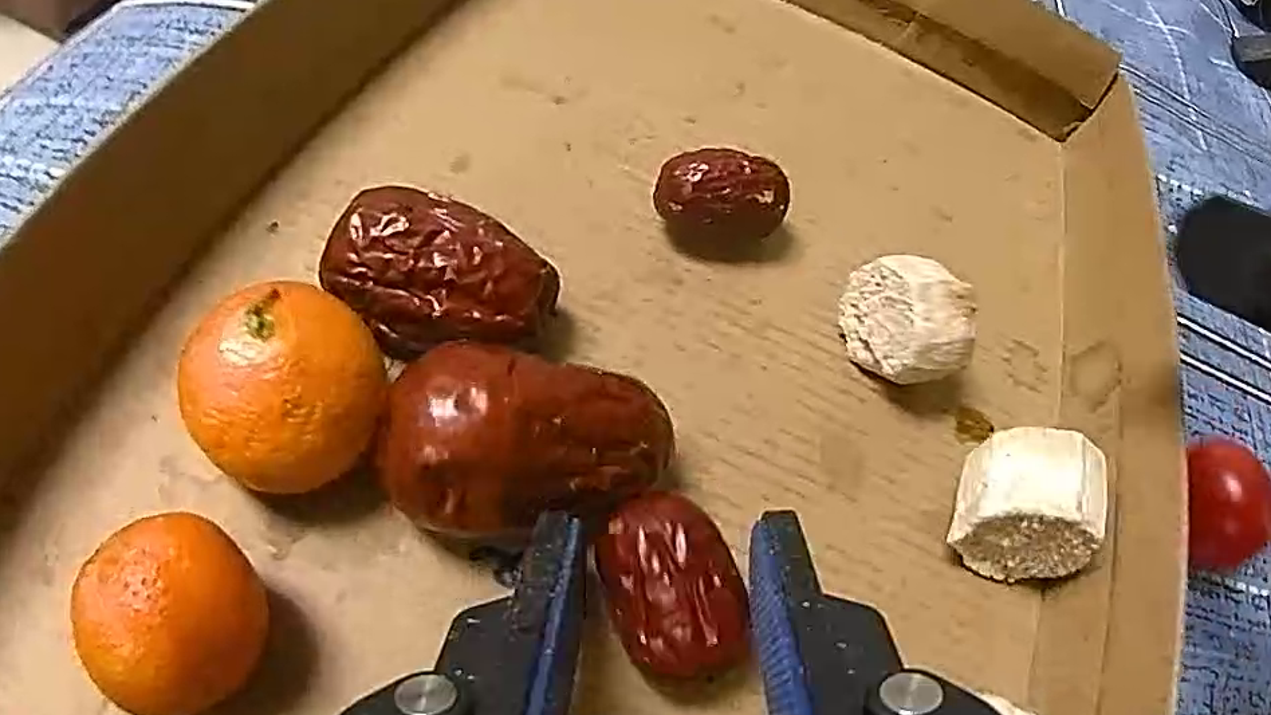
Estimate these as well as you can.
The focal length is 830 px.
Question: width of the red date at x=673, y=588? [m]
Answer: approximately 0.022 metres

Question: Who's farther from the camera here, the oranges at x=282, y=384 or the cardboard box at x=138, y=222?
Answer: the cardboard box

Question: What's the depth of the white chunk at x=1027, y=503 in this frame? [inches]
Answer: approximately 5.4 inches

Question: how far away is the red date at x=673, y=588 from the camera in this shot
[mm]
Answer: approximately 119 millimetres

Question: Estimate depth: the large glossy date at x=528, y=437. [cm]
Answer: approximately 11.9 centimetres

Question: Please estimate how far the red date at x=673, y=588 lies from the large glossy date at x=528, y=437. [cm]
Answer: approximately 3.1 centimetres

